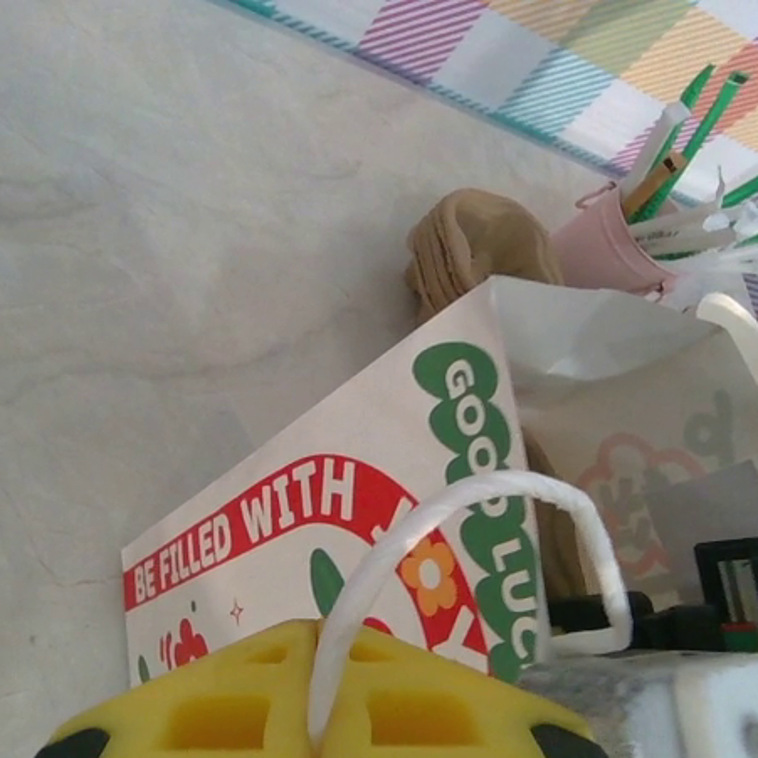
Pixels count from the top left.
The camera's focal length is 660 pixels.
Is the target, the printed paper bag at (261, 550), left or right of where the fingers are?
Left.
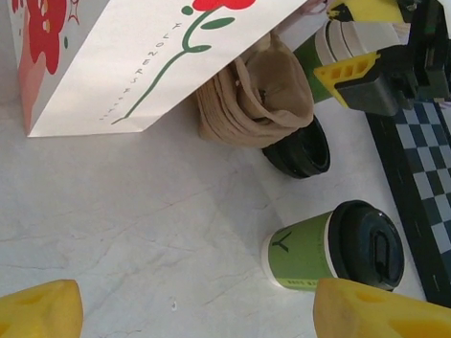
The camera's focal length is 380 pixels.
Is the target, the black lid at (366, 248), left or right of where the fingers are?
Right.
